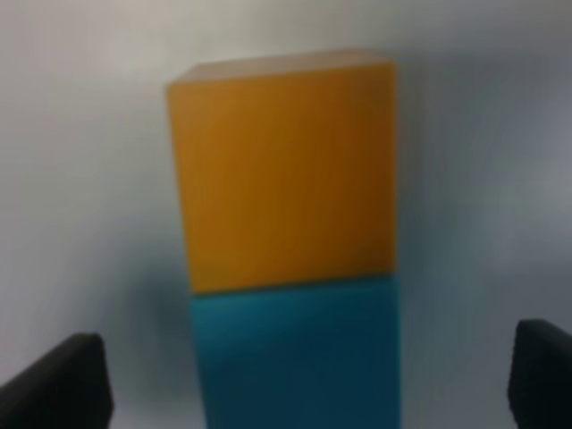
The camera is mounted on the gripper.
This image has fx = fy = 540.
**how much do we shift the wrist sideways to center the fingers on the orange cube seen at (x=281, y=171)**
Roughly 0.3 centimeters to the left.

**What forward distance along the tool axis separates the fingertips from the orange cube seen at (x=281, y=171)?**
0.8 centimeters ahead.

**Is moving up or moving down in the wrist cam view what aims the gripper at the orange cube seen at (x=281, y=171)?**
In the picture, up.

